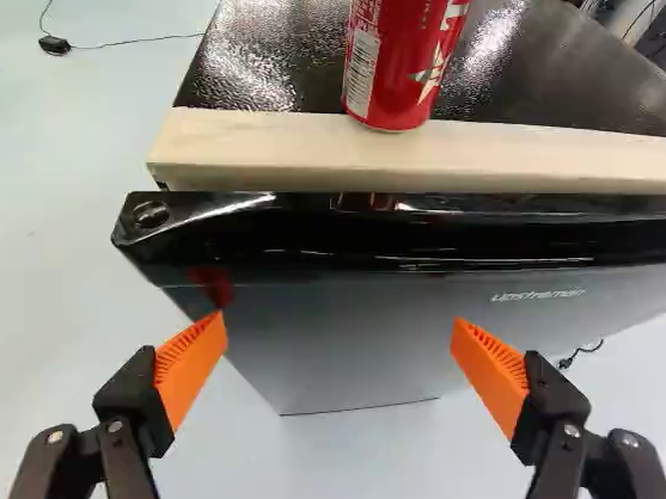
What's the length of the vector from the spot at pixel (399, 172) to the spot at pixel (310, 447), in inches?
About 31.3 inches.
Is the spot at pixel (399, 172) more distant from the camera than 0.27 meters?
no
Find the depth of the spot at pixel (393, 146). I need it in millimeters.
It's roughly 171 millimeters from the lens.
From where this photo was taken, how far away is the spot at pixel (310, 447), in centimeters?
72.2 centimeters or so.
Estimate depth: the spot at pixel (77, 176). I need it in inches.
The camera is 47.0 inches from the spot at pixel (77, 176).
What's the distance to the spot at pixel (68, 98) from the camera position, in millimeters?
It's about 1509 millimeters away.
